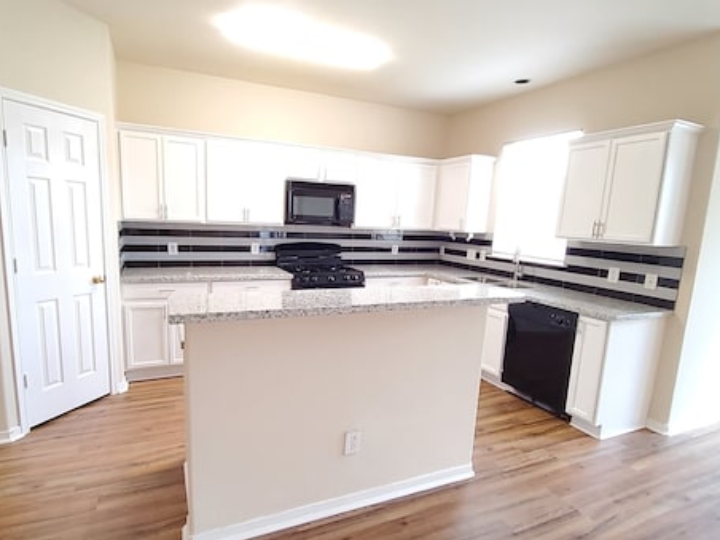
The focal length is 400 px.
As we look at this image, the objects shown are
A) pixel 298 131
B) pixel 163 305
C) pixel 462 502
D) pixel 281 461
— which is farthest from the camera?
pixel 298 131

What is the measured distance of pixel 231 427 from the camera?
5.56 ft

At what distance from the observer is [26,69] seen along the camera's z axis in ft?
7.43

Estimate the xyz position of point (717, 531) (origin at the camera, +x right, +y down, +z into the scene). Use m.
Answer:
(1.76, 1.30, 2.15)

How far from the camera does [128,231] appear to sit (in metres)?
3.59

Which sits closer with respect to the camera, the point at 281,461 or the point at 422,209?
the point at 281,461

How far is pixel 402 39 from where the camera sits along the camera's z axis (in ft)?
9.44

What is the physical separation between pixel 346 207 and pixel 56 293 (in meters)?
2.59

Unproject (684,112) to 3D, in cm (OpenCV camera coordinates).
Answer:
(219, -107, 295)

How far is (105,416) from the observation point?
8.93 feet

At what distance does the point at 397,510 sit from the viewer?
2.05 metres

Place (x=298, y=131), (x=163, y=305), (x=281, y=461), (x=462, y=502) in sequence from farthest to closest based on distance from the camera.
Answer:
1. (x=298, y=131)
2. (x=163, y=305)
3. (x=462, y=502)
4. (x=281, y=461)

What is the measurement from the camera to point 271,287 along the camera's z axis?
3.70 m

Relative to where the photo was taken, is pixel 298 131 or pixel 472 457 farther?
pixel 298 131

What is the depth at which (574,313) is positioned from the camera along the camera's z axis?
3.04 m

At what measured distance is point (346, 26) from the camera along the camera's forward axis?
8.80ft

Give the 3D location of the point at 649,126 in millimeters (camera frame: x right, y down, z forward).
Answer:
(1873, -936, 2815)

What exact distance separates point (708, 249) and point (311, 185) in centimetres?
310

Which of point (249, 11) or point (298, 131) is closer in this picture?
point (249, 11)

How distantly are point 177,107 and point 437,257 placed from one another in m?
3.38

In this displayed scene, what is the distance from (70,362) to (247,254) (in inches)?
72.0

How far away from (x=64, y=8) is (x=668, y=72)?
407 cm

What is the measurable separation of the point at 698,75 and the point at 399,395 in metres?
2.91
